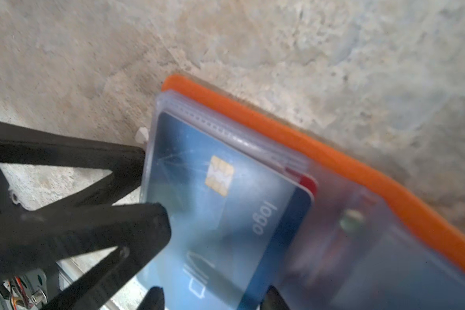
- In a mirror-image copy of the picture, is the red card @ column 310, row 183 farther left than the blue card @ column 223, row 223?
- yes
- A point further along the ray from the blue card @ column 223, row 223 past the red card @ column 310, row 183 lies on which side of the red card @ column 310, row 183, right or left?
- right
